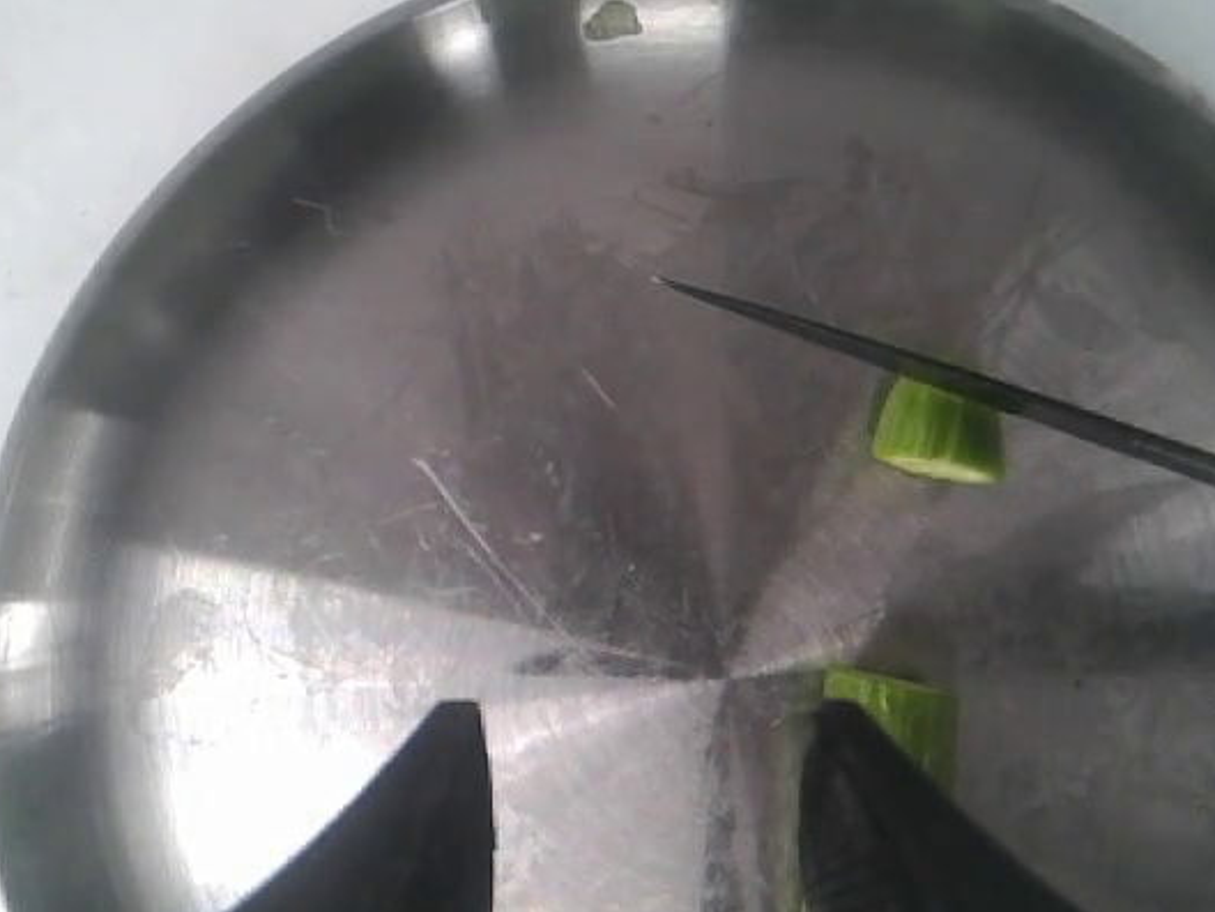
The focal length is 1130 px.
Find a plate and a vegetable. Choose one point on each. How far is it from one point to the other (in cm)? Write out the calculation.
Plate: pixel (373, 441), depth ≈ 20.5 cm
Vegetable: pixel (930, 434), depth ≈ 19.7 cm
Gap across the image ≈ 9.9 cm
Depth gap = 20.5 − 19.7 = 0.8 cm
Straight-line distance = √(gap across the image² + depth gap²) = √(9.9² + 0.8²) = 9.9 cm
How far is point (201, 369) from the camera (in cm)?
20.2
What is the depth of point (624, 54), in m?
0.206
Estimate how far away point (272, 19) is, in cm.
21.9
